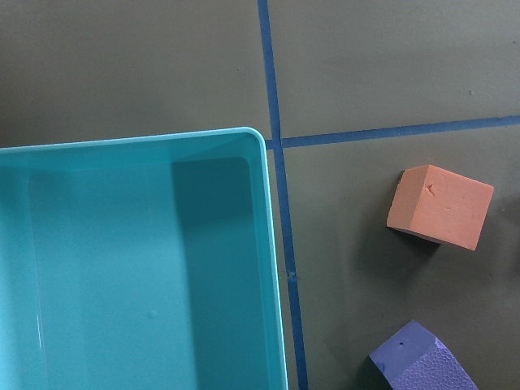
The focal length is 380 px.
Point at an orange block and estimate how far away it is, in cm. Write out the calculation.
Position in the image: (439, 206)
Edges: (429, 240), (451, 172)
Apparent size = √((451 - 429)² + (240 - 172)²) = 71 px
Real size ≈ 6.3 cm
Distance = focal length × real size / apparent size = 380 × 6.3 / 71 = 33.7 cm
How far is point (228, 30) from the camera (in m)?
0.385
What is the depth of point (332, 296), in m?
0.390
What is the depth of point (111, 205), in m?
0.379
